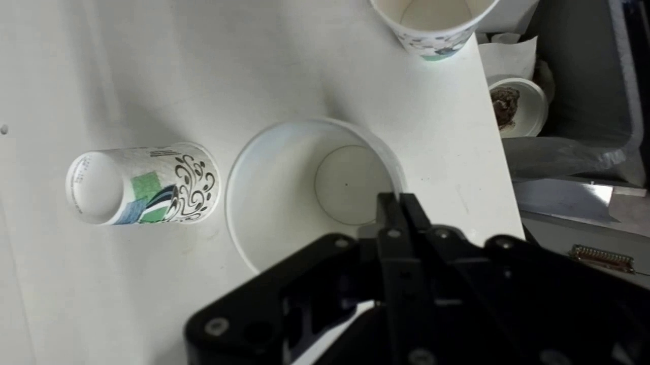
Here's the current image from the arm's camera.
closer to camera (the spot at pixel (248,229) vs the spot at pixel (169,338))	spot at pixel (248,229)
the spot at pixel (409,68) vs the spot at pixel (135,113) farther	spot at pixel (135,113)
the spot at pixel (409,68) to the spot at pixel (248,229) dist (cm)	21.6
